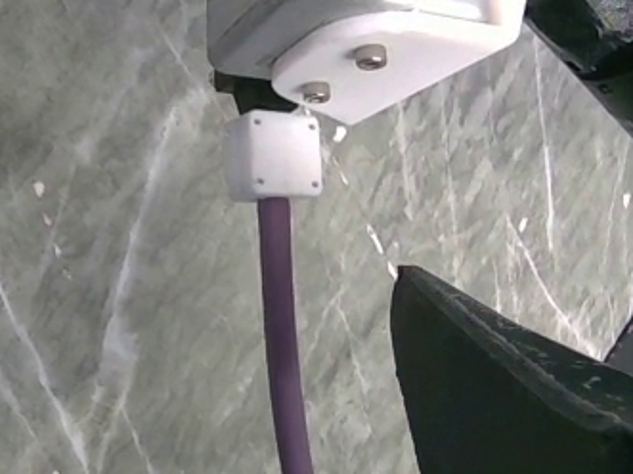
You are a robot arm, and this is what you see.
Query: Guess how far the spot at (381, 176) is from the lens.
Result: Maybe 32.5cm.
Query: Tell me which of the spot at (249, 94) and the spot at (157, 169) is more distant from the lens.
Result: The spot at (157, 169) is deeper.
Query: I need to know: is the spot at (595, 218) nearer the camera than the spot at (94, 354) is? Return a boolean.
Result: false
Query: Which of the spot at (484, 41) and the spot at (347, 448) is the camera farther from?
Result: The spot at (347, 448) is deeper.
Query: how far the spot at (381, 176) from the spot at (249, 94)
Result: Close to 17.0cm.
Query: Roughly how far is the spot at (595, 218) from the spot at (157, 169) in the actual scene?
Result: It's about 29.5cm.
